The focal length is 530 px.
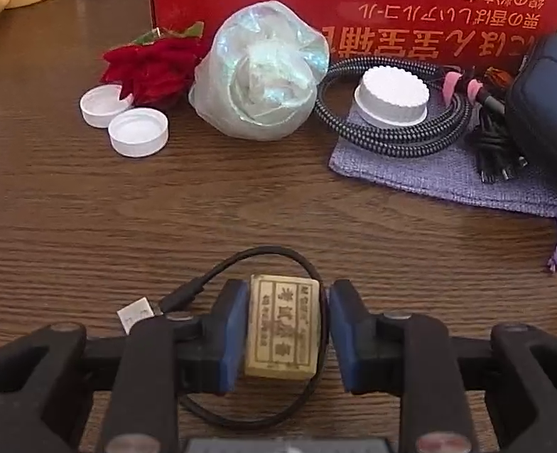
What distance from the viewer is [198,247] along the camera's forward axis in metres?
0.215

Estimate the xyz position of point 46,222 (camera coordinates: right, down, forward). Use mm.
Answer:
(-103, 0, 221)

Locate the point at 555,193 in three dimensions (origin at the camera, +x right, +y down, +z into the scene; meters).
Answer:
(0.134, -0.013, 0.232)

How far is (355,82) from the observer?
0.302 metres

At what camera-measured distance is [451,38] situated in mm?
298

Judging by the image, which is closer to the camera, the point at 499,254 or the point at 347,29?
the point at 499,254

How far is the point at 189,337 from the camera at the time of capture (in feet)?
0.341

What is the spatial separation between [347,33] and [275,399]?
210 mm

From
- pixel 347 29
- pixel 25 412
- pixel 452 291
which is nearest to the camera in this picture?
pixel 25 412

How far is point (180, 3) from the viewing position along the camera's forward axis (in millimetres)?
268

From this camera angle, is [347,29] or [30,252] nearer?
[30,252]

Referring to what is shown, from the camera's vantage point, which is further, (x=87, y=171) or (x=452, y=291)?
(x=87, y=171)

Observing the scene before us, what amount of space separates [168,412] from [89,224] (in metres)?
0.167

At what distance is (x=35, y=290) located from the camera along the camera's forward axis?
19.5 centimetres

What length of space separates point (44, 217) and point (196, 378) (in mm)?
155

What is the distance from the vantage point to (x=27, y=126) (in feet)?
0.881

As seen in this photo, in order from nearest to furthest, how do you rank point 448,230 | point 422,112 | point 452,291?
point 452,291 → point 448,230 → point 422,112

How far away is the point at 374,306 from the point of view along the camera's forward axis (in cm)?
19.8

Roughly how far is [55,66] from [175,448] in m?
0.313

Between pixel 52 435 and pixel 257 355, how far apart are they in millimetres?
84

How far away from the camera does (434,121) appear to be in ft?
0.854

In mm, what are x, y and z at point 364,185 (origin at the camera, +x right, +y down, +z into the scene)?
(40, -19, 244)

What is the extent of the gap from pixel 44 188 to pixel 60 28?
0.186m
